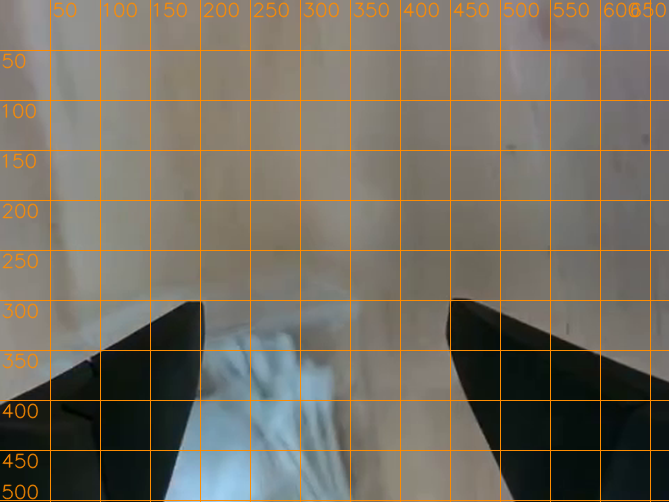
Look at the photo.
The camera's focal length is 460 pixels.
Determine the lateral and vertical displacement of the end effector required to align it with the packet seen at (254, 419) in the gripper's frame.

Left by 2.1 cm, down by 3.2 cm.

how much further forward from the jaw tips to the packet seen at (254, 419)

0.5 cm.

